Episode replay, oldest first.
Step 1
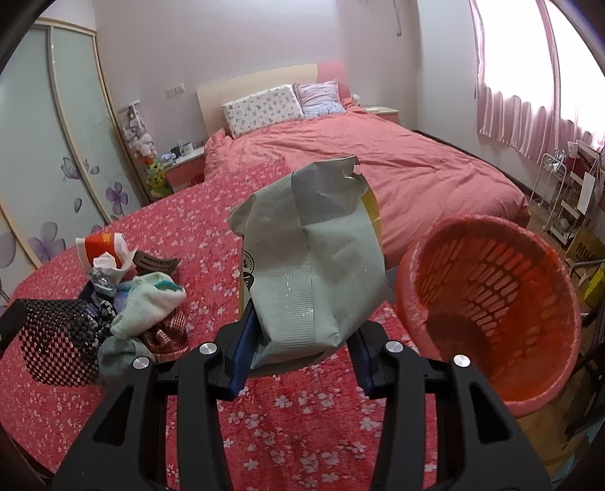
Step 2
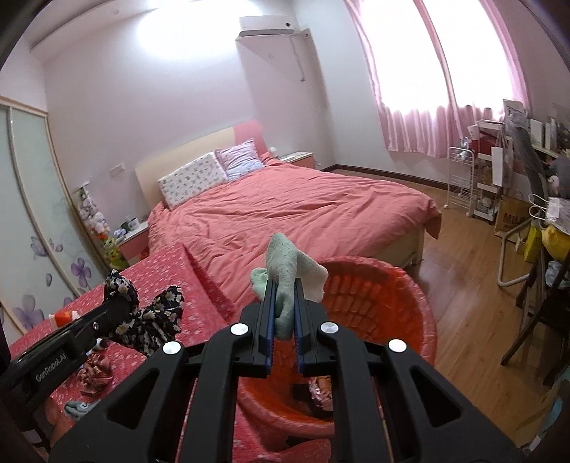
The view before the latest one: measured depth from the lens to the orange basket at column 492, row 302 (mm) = 304
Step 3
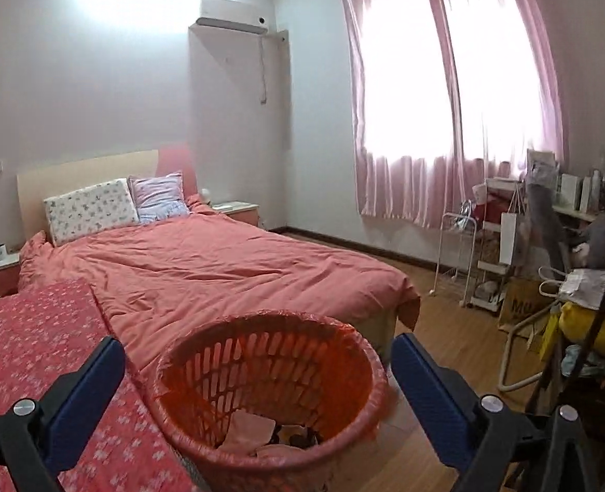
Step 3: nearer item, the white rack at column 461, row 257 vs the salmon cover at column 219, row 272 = salmon cover
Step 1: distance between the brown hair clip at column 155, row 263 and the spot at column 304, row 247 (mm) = 262
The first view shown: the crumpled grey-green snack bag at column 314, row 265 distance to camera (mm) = 101
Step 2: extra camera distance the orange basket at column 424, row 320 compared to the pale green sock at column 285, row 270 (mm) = 95
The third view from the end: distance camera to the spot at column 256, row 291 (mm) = 104
